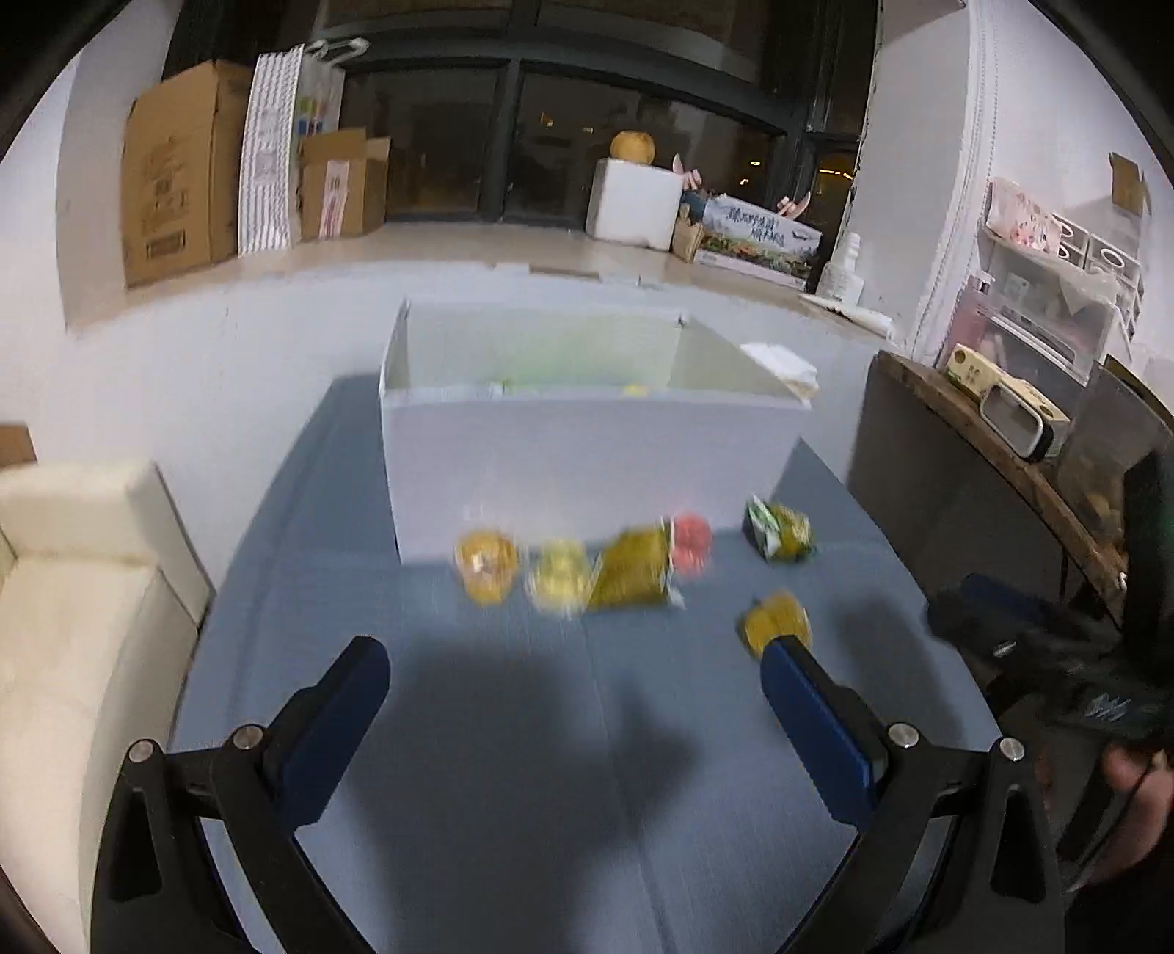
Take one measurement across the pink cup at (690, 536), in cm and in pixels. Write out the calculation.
Real size ≈ 4.2 cm
Opposite edges: (690, 574), (691, 514)
Size in the image = √((691 - 690)² + (574 - 514)²) = 60 px
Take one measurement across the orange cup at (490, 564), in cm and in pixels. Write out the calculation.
Real size ≈ 3.8 cm
Opposite edges: (460, 577), (520, 553)
Size in the image = √((520 - 460)² + (577 - 553)²) = 65 px
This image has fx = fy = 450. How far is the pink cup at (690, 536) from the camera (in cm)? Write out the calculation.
Depth = focal length · real size / size in the image = 450 · 4.2 / 60 = 31.5 cm
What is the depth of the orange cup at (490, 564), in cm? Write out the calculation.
Depth = focal length · real size / size in the image = 450 · 3.8 / 65 = 26.3 cm
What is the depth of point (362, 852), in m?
0.141
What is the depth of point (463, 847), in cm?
15.5
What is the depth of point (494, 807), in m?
0.174
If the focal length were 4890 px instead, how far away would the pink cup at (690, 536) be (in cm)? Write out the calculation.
Depth = focal length · real size / size in the image = 4890 · 4.2 / 60 = 342.3 cm
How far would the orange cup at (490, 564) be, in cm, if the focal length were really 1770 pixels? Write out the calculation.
Depth = focal length · real size / size in the image = 1770 · 3.8 / 65 = 103.5 cm
